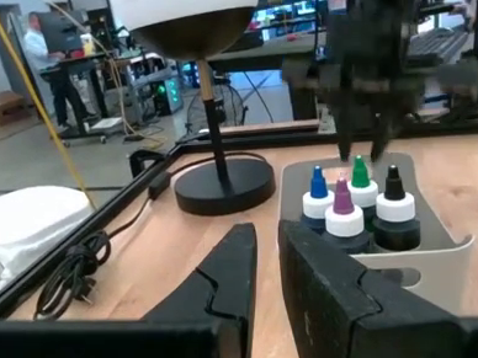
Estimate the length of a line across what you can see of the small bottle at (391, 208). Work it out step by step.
Actual size ≈ 2.7 cm
Edges: (378, 210), (414, 206)
Size in the image = √((414 - 378)² + (210 - 206)²) = 36 px
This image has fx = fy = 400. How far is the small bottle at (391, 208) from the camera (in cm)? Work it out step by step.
Distance from the camera = focal length · actual size / size in the image = 400 · 2.7 / 36 = 30.0 cm
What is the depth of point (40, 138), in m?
4.69
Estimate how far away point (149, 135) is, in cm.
390.5
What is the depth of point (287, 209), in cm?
40.9
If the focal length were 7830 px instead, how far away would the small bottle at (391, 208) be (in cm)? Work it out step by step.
Distance from the camera = focal length · actual size / size in the image = 7830 · 2.7 / 36 = 587.2 cm
